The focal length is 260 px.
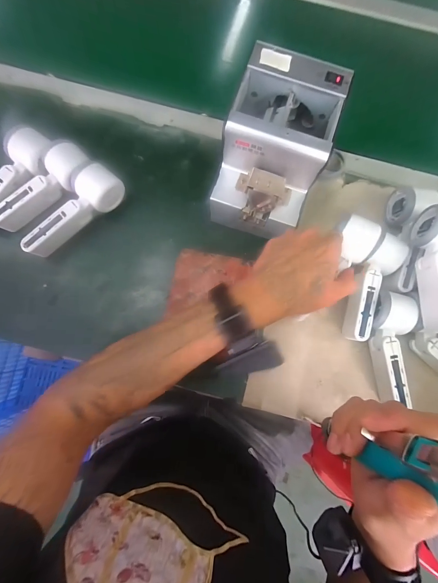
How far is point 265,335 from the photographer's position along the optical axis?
39.0 cm

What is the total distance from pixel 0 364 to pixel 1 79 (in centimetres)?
80.3

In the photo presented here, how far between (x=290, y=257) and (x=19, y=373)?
1.09 metres

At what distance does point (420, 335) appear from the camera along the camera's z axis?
37.4 cm

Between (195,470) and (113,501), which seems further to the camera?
(195,470)

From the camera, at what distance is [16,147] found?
14.54 inches

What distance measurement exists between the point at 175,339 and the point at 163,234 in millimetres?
213

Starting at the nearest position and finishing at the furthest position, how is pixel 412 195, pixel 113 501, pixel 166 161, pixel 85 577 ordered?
1. pixel 85 577
2. pixel 113 501
3. pixel 412 195
4. pixel 166 161

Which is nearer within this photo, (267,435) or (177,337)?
(177,337)

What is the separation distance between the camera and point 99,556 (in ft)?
0.67

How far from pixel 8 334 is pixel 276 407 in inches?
15.11

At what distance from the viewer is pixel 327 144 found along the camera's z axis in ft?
0.95

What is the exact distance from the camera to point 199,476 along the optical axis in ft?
1.21

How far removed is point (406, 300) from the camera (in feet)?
1.20

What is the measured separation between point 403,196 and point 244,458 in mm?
494

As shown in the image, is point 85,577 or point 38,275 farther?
point 38,275

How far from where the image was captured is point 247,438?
19.68 inches

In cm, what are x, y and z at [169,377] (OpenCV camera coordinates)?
(-5.1, 8.9, 27.4)

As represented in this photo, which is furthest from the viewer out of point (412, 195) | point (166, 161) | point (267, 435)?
point (267, 435)

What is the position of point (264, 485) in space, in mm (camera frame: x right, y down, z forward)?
(77, 330, 447)

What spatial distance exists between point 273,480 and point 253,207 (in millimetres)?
488

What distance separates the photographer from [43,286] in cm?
39.1

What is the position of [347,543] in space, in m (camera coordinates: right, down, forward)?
(0.117, 0.230, 0.240)
